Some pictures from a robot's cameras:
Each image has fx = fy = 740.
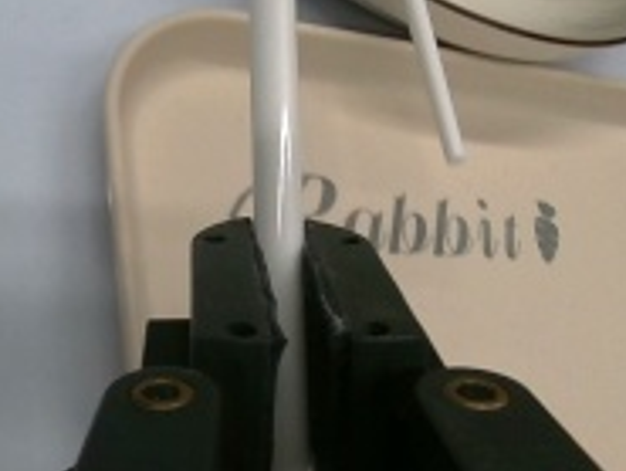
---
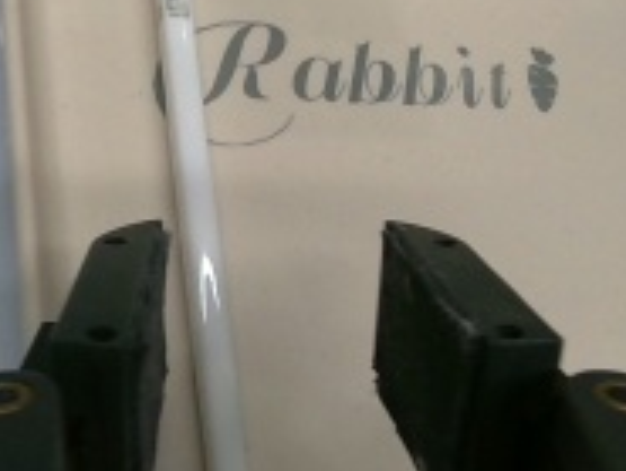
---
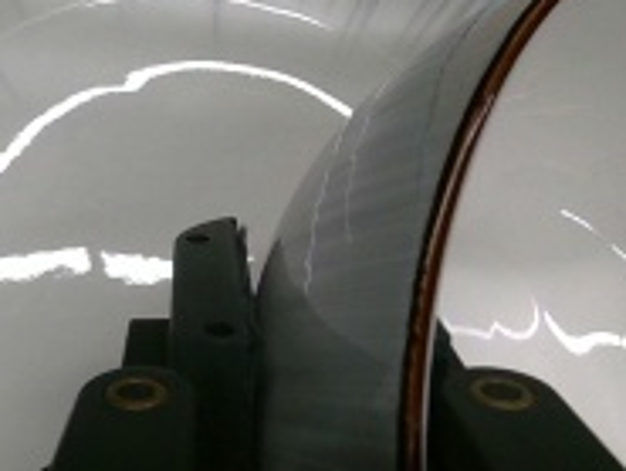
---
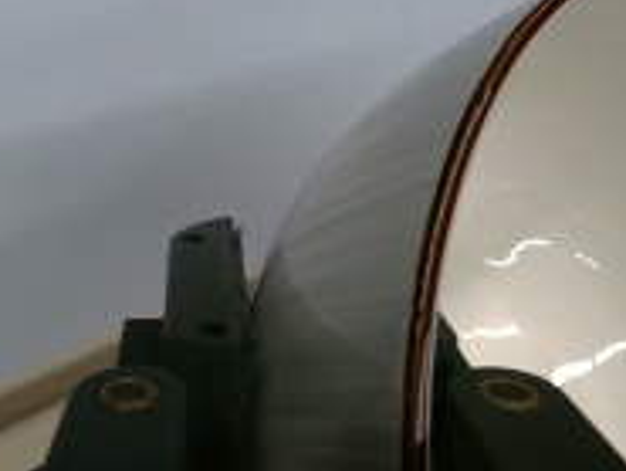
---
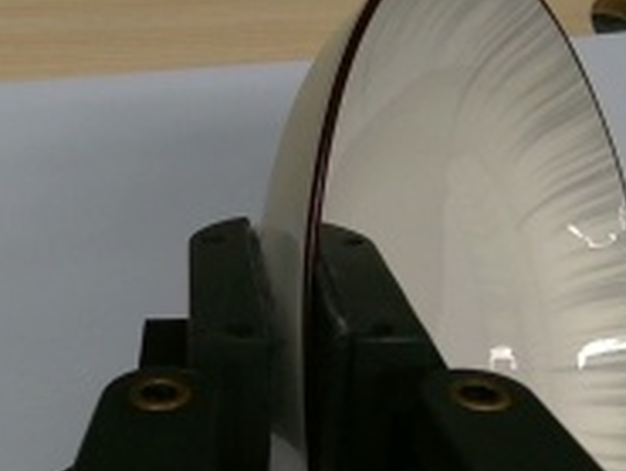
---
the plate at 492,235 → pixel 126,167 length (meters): 0.132
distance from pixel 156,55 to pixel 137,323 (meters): 0.128
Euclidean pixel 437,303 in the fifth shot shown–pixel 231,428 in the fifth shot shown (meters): 0.120
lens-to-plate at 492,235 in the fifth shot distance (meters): 0.199
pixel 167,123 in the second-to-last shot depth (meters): 0.168
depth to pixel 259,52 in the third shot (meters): 0.159
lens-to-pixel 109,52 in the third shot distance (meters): 0.143
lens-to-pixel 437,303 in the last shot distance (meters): 0.195
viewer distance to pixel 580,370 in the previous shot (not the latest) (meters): 0.188
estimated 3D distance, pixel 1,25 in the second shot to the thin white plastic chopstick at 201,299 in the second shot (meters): 0.058
